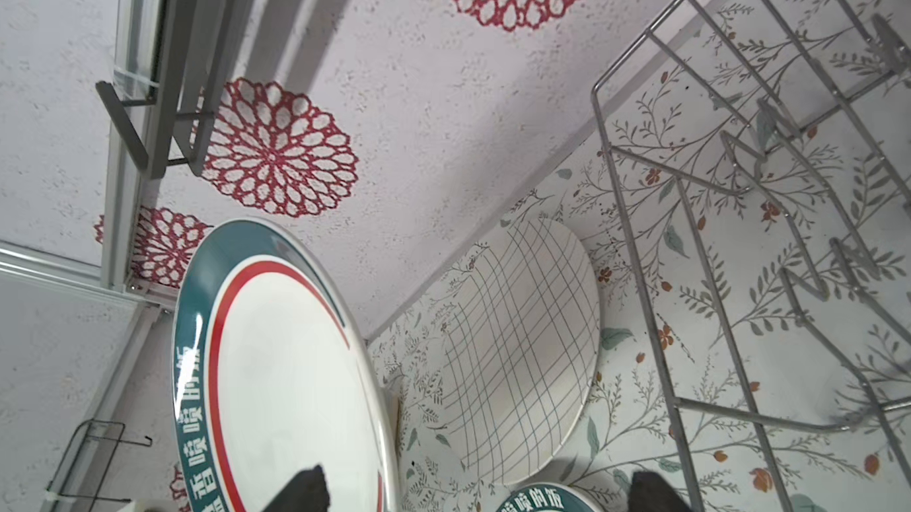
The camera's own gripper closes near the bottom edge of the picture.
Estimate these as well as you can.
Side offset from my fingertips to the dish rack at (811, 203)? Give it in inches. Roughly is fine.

Right: 8 inches.

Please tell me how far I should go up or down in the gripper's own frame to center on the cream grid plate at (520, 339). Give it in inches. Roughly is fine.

Down: 8 inches.

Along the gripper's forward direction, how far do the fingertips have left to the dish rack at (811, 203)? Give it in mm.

Approximately 208 millimeters.

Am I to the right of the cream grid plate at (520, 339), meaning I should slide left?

No.

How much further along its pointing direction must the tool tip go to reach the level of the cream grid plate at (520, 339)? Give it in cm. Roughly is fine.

Approximately 32 centimeters.

